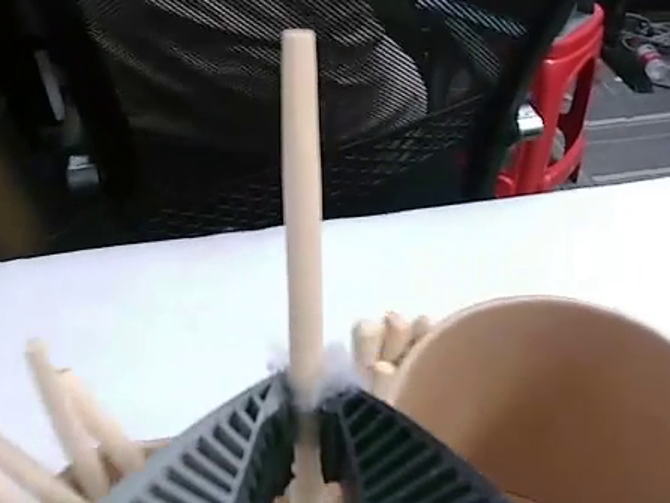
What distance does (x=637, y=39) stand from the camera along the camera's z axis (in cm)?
218.1

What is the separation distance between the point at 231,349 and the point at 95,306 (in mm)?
90

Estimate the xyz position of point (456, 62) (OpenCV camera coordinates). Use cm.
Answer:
(11.0, -17.2, 61.5)

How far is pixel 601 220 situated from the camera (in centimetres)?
45.3

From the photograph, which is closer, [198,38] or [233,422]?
[233,422]

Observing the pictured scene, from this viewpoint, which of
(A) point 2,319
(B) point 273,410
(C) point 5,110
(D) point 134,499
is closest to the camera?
(D) point 134,499

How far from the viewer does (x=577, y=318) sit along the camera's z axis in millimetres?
161

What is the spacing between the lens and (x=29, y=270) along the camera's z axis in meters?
0.42

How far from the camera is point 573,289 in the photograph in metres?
0.41

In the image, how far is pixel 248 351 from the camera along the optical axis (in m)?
0.38

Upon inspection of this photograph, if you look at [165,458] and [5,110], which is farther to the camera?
[5,110]

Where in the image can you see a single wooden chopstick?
(300, 211)

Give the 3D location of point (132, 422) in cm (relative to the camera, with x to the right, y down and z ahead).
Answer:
(-10.3, 8.8, 34.5)

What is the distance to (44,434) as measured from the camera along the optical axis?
1.116 feet

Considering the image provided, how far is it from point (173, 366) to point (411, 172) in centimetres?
41.2

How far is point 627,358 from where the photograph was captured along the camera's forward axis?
0.16m

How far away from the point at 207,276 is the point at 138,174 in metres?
0.26

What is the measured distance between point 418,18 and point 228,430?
51.3 centimetres

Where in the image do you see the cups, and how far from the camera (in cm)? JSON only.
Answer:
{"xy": [592, 452], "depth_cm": 18.4}
